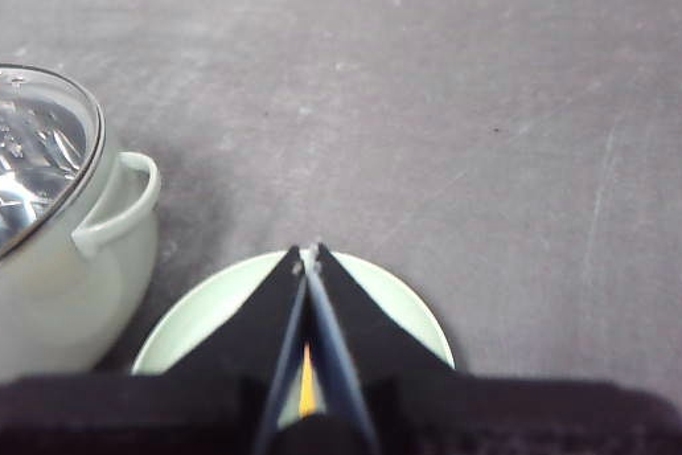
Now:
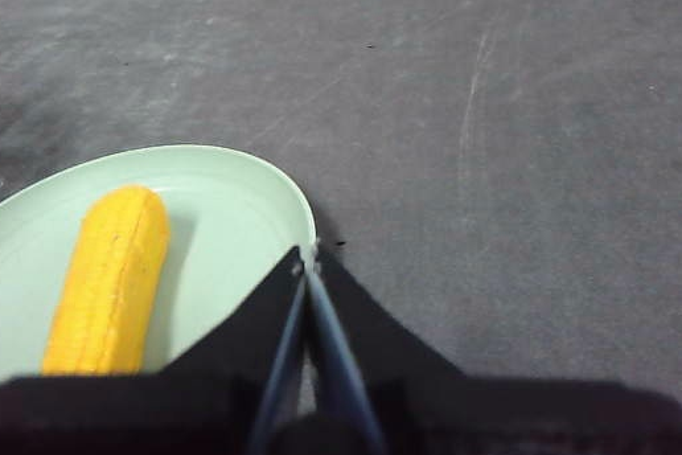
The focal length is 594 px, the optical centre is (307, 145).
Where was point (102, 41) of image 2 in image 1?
[240, 79]
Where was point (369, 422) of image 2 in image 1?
on the gripper
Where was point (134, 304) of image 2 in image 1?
hidden
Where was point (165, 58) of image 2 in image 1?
[301, 113]
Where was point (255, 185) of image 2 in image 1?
[399, 307]
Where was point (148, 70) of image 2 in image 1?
[286, 126]
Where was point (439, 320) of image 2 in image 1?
out of view
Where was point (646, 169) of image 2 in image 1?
out of view
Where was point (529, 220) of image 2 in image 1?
[640, 383]
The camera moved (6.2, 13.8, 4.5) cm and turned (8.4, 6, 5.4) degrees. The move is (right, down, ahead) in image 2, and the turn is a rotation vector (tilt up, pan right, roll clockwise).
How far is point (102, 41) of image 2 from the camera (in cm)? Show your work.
In image 1: (240, 79)
Lens distortion: small
Corrected for the turn = (240, 79) rotated by (-8.4, -6, -5.4) degrees = (175, 176)
Shift in y = 176 - 41 = 135 px
Pixels from centre = 176 - 145 = 31 px
Depth = (focal length * move down - pixels from centre * move ahead) / shift = (594 * 13.8 - 31 * 4.5) / 135 = (8197.2 - 139.5) / 135 = 8057.7 / 135 = 59.7 cm
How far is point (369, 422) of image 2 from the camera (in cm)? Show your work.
In image 1: it moves with the camera, so can't triangulate
Estimated depth ~ 7.3 cm
